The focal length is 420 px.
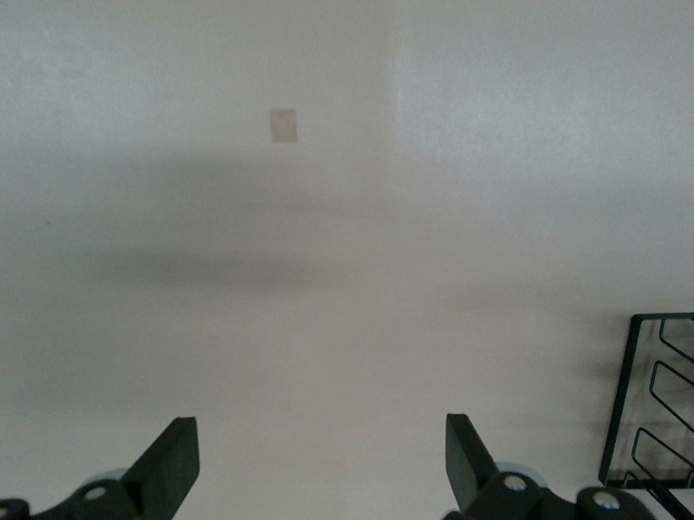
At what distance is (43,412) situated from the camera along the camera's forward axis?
0.475m

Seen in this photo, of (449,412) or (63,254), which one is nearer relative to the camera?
(63,254)

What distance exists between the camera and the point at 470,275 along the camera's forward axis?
43.6 centimetres

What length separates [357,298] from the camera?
0.441 meters

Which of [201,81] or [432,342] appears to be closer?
[201,81]

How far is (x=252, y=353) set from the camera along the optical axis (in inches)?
18.02

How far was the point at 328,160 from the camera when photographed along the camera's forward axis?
39.9 centimetres

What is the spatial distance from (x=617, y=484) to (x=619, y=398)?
127 mm

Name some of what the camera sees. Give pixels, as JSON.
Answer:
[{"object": "wire holder", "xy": [655, 402]}]

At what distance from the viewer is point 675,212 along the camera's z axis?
420mm

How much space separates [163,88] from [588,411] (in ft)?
1.863

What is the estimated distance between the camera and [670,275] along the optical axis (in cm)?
44.0

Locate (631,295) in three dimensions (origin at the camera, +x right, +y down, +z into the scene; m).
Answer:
(0.301, 0.033, 0.445)

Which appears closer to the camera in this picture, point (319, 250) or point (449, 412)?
point (319, 250)

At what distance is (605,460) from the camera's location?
1.658 ft

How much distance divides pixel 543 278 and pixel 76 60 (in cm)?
49.2

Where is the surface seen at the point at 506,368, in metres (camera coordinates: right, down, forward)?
(0.175, 0.117, 0.469)

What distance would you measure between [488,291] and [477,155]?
0.141 metres
